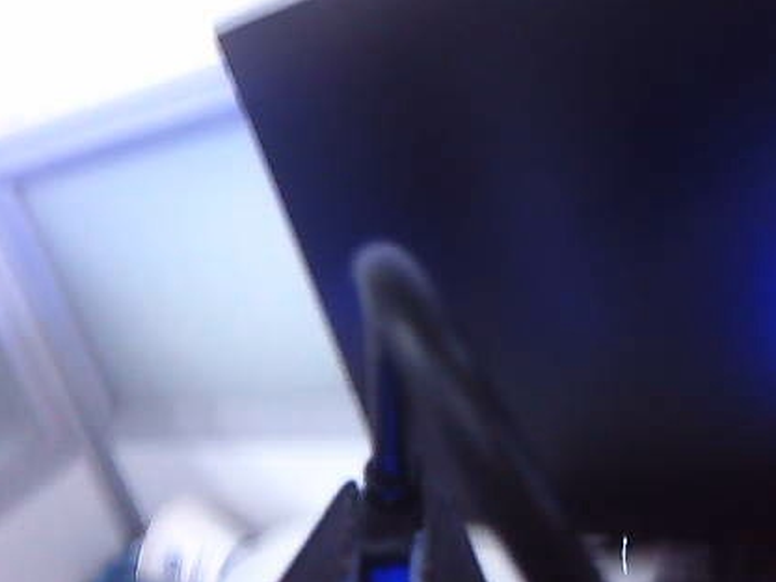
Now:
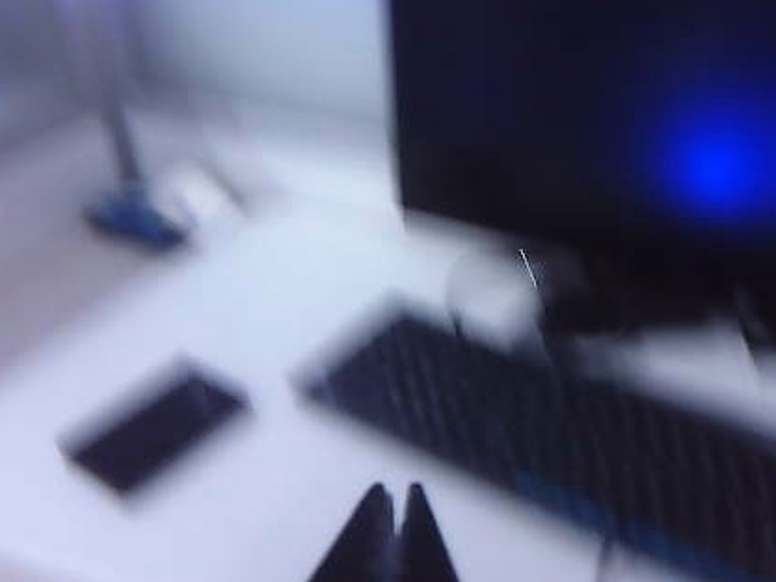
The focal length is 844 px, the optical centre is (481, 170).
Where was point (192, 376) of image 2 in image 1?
out of view
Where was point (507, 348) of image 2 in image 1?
out of view
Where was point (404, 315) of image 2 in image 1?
out of view
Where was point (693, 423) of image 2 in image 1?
out of view
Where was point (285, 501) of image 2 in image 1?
out of view
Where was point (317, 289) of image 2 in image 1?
out of view
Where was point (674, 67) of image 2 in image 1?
[702, 192]
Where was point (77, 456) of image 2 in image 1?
out of view
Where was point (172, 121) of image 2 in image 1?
[160, 439]
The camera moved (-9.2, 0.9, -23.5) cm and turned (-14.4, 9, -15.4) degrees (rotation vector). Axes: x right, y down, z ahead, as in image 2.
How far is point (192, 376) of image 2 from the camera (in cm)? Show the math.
In image 1: out of view, so can't triangulate
Estimated depth ≈ 70.7 cm
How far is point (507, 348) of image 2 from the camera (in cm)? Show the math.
In image 1: out of view, so can't triangulate
Estimated depth ≈ 70.6 cm
